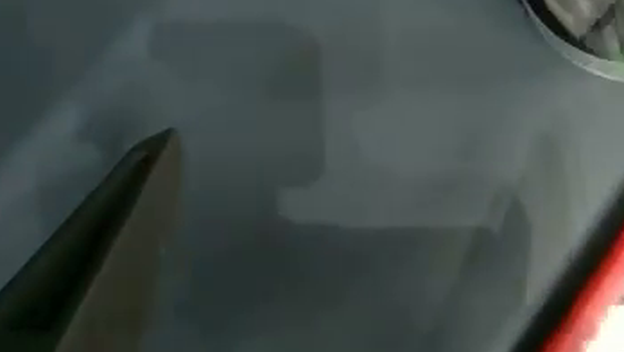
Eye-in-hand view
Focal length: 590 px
### How far is the spot at pixel 393,343 from me, looking through this camera?
148 mm.

### Not the pixel distance, the real one: how far is the spot at pixel 578,175 from the spot at pixel 560,61?
34 mm.

### How far off is the spot at pixel 578,175 from whoever took this picture?
154 mm.

### Camera distance of the spot at pixel 560,61?
162 mm.

### camera distance: the spot at pixel 291,51 less than the spot at pixel 137,202? Write 1 for yes and 0 for no.
0

### Tell me how far into the scene the spot at pixel 578,155 sits, measured from the camera.
156 mm.

### From the viewpoint of this shot, is the spot at pixel 287,4 under 94 mm away? Write 1 for yes and 0 for no.
0

